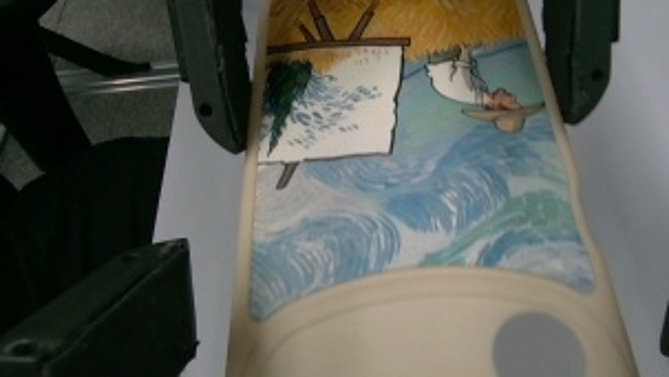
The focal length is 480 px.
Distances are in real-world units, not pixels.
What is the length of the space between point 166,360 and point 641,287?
215 millimetres

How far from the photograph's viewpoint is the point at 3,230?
36.4cm

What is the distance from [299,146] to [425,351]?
4.8 centimetres

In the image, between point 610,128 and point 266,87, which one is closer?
point 266,87

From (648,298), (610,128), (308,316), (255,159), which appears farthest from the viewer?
(610,128)

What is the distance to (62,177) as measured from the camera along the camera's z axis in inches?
14.96

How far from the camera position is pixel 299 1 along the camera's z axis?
137 millimetres

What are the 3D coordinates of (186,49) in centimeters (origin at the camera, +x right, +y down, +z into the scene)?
(-3.1, -2.9, 10.5)

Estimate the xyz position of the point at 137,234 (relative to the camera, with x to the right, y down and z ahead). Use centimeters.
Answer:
(-13.3, 3.2, 34.0)

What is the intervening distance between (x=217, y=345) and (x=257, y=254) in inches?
6.31

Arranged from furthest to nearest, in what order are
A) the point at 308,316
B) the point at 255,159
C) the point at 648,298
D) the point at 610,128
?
the point at 610,128 → the point at 648,298 → the point at 255,159 → the point at 308,316

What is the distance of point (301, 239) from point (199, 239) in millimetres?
186

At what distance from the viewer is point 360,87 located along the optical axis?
106 millimetres

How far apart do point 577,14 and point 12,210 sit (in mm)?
406

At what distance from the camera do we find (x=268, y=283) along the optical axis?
0.279ft

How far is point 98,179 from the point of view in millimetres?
367

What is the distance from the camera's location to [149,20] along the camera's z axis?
1.214 meters

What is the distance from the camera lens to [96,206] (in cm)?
35.6

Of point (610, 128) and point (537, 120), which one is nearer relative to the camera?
point (537, 120)

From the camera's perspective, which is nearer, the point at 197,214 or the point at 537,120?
the point at 537,120

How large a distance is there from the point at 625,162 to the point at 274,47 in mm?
214

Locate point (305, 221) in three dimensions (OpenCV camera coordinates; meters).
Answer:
(-0.005, 0.006, 0.091)

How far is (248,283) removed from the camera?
0.283 ft
